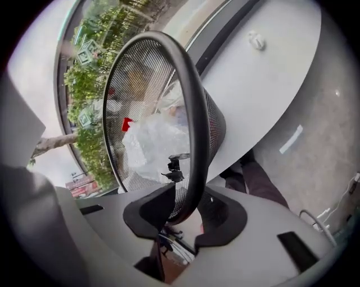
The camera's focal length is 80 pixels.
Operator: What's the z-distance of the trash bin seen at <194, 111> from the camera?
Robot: The trash bin seen at <194, 111> has a depth from the camera of 1.8 inches.
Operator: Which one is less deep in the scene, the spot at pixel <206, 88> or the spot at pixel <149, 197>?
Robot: Looking at the spot at pixel <206, 88> and the spot at pixel <149, 197>, what sits nearer the lens is the spot at pixel <149, 197>.
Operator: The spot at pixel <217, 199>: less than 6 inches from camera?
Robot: yes
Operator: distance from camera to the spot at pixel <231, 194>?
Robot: Judging by eye, the spot at pixel <231, 194> is 2.6 inches from the camera.
